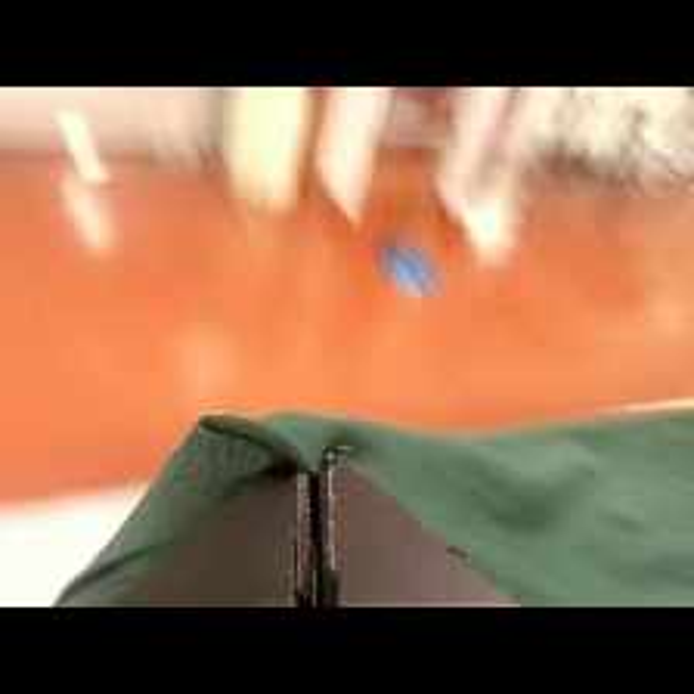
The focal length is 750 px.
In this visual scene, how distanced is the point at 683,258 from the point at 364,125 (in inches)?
62.96

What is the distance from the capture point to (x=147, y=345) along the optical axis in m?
1.785

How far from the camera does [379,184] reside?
280.0cm

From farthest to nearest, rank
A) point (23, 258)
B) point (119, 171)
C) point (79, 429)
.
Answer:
point (119, 171)
point (23, 258)
point (79, 429)

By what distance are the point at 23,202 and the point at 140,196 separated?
0.347m

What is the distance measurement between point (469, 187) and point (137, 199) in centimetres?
118.1

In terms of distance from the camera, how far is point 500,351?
2.212 metres

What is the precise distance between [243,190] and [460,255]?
776mm

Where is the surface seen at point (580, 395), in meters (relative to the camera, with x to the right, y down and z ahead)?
(0.749, 0.106, 2.163)

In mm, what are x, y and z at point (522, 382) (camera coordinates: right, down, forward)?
(567, 69, 2123)

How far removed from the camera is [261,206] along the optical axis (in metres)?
2.456

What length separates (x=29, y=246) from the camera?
6.432ft

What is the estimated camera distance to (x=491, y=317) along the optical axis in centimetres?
234.1

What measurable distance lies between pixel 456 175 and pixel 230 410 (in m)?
1.389

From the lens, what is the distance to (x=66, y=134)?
233.4 cm

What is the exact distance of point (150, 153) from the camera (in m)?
2.485

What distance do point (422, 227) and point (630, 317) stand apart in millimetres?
790

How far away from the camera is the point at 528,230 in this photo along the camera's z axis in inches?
112.40

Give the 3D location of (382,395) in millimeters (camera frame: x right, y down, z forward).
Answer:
(153, 94, 1915)

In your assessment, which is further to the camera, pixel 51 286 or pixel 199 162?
pixel 199 162

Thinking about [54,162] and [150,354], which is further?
[54,162]

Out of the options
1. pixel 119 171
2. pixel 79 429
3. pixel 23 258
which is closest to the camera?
pixel 79 429
